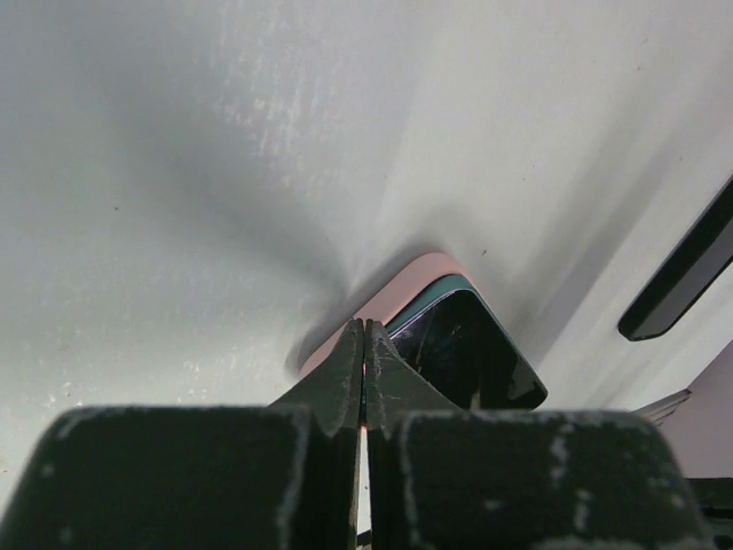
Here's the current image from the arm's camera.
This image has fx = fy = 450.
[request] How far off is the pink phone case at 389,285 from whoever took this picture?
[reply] I'd estimate 15.9cm.
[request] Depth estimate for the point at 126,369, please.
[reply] Maybe 12.6cm.
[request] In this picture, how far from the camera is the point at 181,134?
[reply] Estimated at 9.7cm.
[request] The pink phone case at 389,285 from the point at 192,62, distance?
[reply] About 9.4cm apart.
